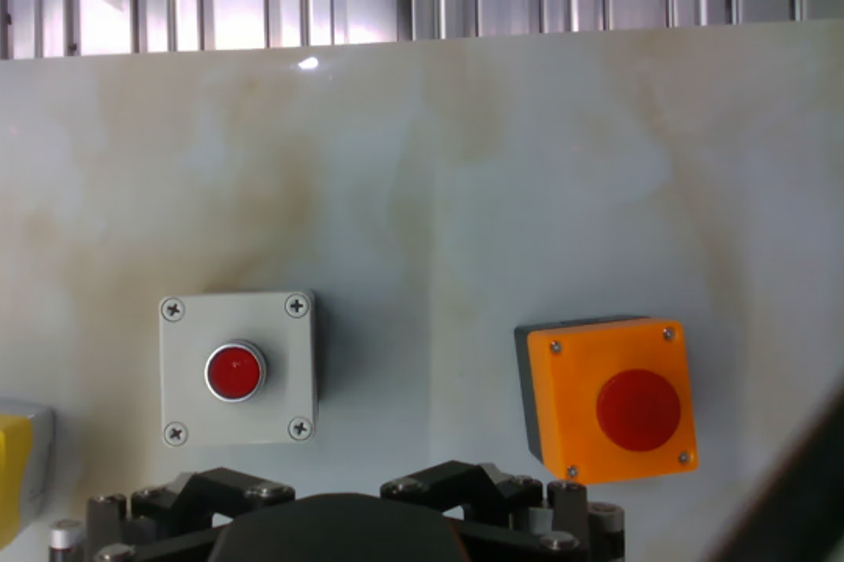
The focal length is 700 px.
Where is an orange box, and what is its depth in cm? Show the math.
Position in the image: (604, 369)
Edge pixels: (523, 409), (688, 389)
Apparent size = sqrt((688 - 523)^2 + (409 - 389)^2) = 166 px
True size: about 8.7 cm
Depth = focal length * true size / apparent size = 700 * 8.7 / 166 = 36.7 cm
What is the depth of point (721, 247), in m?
0.429
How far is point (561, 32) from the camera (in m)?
0.430
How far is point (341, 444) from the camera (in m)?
0.424
